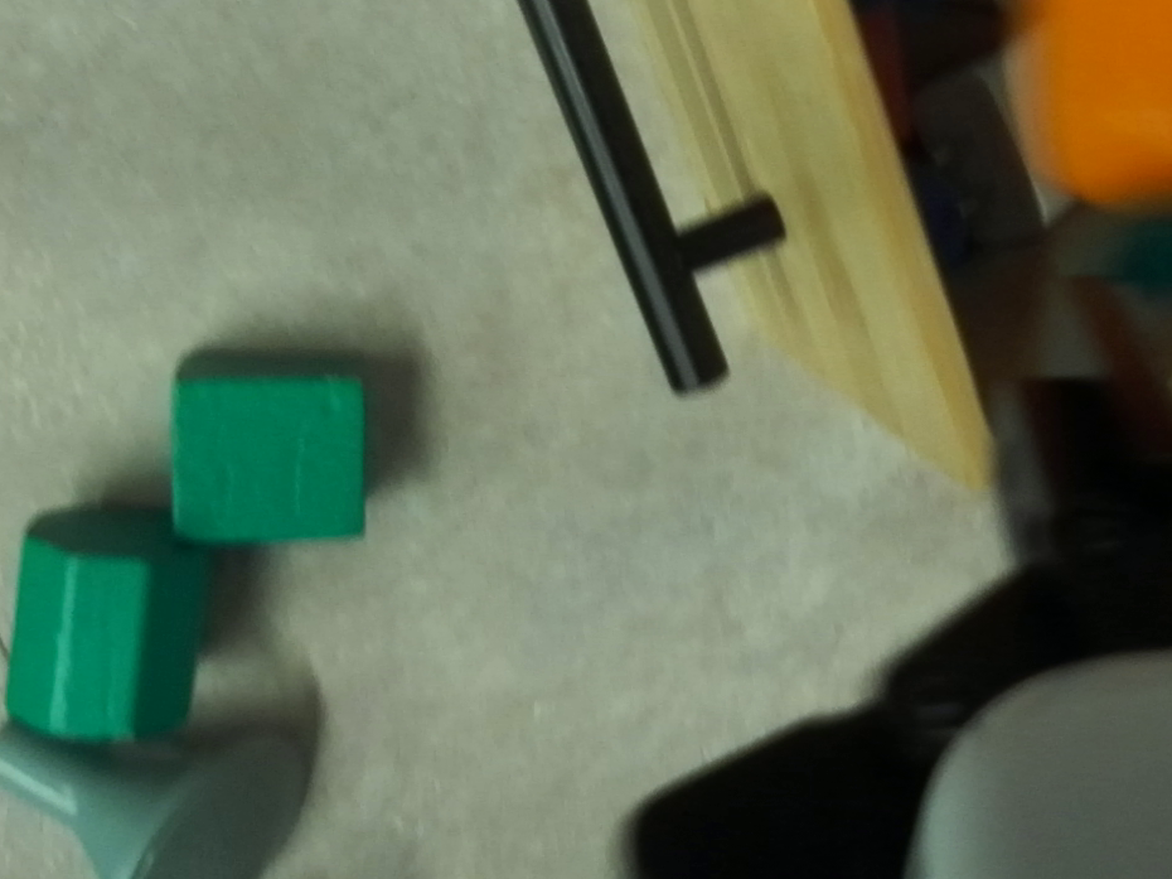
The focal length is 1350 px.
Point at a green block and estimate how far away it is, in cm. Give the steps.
Position in the image: (114, 580)
Endpoints: (96, 739), (121, 510)
Apparent size = √((121 - 96)² + (739 - 510)²) = 230 px
Real size ≈ 5.0 cm
Distance = focal length · real size / apparent size = 1350 · 5.0 / 230 = 29.3 cm
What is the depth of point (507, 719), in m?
0.35
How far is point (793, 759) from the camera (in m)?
0.10
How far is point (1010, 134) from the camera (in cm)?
30.3
